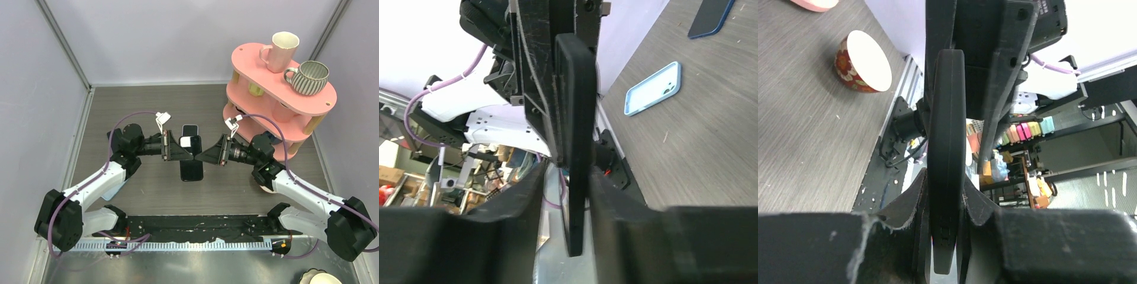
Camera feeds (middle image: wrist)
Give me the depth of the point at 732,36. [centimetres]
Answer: The point at 732,36 sits about 37.6 centimetres away.
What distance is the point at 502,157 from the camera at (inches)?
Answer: Its depth is about 37.2 inches.
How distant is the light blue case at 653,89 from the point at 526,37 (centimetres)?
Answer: That's roughly 41.1 centimetres.
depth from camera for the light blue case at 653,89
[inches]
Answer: Looks like 20.1 inches.
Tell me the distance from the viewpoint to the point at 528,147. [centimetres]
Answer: 49.8 centimetres.
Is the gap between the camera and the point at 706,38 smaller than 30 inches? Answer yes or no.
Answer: yes
